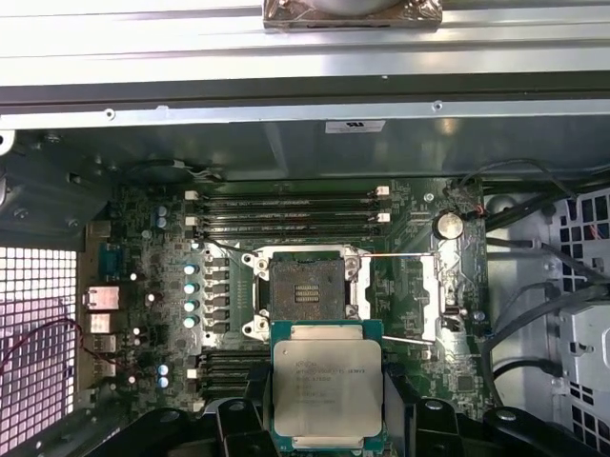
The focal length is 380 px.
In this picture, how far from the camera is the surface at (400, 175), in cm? 30.4 cm from the camera.
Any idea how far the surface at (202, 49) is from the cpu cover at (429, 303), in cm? Straight line: 28.9 cm.
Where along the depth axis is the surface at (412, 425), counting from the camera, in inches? The surface at (412, 425) sits about 4.3 in away.
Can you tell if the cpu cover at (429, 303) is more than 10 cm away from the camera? Yes.
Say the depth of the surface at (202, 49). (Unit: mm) The camera is 339 mm from the surface at (202, 49).
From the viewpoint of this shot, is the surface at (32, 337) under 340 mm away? Yes.
